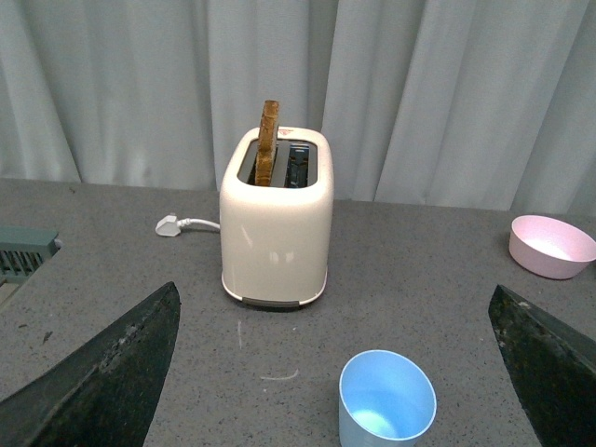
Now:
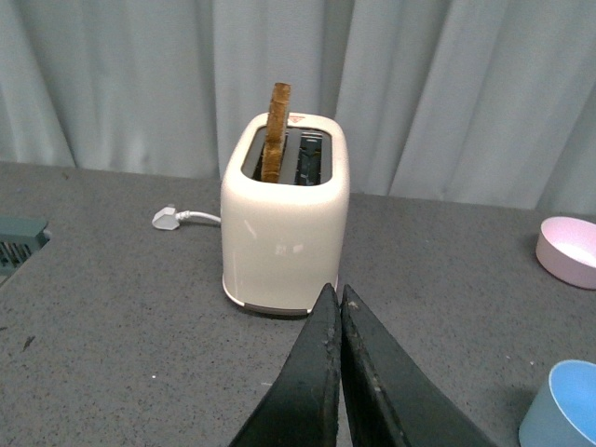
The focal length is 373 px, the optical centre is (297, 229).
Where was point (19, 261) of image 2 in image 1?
[30, 269]
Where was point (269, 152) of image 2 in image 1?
[261, 159]
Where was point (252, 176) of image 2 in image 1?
[247, 181]
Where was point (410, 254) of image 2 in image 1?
[393, 253]
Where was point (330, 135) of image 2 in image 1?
[316, 145]
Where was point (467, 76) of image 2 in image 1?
[438, 90]
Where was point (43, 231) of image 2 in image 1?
[54, 240]
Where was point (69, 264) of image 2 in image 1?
[80, 269]
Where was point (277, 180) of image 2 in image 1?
[269, 184]
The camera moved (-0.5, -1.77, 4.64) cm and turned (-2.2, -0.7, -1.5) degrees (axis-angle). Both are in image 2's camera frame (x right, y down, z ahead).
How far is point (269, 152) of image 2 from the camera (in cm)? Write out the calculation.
Same point in image 1: (261, 159)
Lens distortion: small
Corrected for the turn = (261, 159) rotated by (2.2, 0.7, 1.5) degrees = (267, 143)
Shift in y = 143 - 152 = -9 px, too small to triangulate
Depth by eye ≈ 33.5 cm
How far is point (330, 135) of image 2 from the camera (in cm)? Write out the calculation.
Same point in image 1: (316, 145)
Lens distortion: small
Corrected for the turn = (316, 145) rotated by (2.2, 0.7, 1.5) degrees = (323, 130)
Shift in x = 323 - 330 = -7 px, too small to triangulate
Depth by eye ≈ 44.3 cm
